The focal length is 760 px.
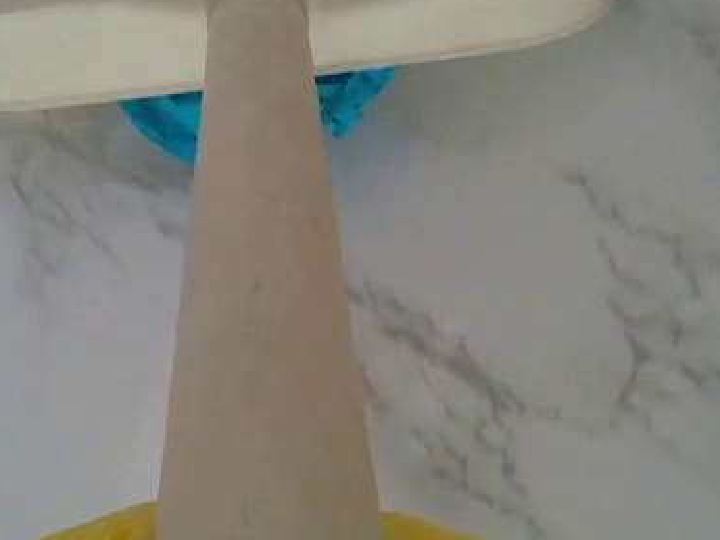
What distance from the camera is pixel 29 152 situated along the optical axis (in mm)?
189

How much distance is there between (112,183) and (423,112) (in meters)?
0.079

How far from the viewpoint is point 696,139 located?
17.7cm

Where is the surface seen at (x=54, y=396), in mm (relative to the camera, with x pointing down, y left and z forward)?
(29, 71, 168)

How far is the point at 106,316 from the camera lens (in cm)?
17.4

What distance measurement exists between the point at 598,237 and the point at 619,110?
1.25 inches

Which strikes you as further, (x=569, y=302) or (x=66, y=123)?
(x=66, y=123)

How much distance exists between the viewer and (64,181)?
0.608ft

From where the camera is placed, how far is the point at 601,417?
16.0 cm

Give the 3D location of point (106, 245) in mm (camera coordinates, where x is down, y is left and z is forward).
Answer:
(-6, 62, 179)

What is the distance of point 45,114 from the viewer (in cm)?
19.2

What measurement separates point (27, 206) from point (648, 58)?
155 millimetres

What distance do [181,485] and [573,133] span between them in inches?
5.28

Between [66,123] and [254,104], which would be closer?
[254,104]

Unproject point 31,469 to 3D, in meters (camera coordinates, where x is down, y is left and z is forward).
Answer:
(0.045, 0.074, 0.164)

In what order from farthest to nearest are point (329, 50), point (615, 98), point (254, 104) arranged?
point (615, 98)
point (329, 50)
point (254, 104)

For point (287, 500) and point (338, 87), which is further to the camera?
point (338, 87)

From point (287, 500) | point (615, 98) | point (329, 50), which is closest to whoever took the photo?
point (287, 500)

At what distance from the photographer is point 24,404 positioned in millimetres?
168

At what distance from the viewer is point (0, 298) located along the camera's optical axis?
177 millimetres

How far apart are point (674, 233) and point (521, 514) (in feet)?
0.224

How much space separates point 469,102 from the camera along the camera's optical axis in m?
0.183

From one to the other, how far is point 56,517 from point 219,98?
3.99 inches
